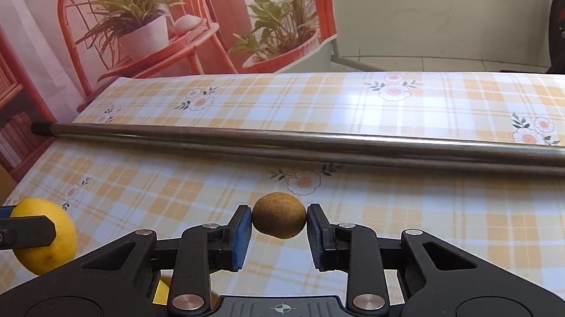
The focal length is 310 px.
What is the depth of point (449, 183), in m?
0.232
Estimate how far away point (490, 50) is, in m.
1.095
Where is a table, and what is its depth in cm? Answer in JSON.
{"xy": [416, 99], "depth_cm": 32.6}
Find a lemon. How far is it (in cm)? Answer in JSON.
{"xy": [63, 236], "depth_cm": 15.2}
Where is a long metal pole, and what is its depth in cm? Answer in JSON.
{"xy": [294, 143], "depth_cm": 28.6}
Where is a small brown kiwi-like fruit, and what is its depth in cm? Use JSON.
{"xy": [279, 220], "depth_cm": 13.0}
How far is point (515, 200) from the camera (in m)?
0.197
